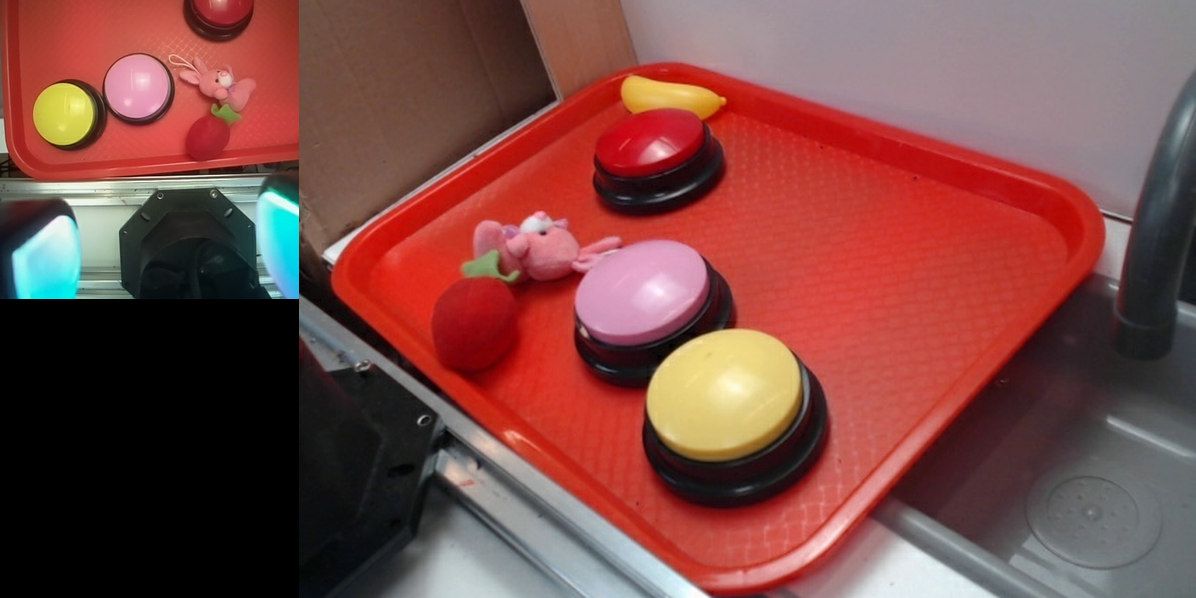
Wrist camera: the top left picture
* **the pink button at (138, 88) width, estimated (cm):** 7.8
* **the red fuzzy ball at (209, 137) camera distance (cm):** 26.8
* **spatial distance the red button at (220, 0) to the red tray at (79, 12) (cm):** 17.6
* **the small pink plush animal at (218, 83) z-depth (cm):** 27.2
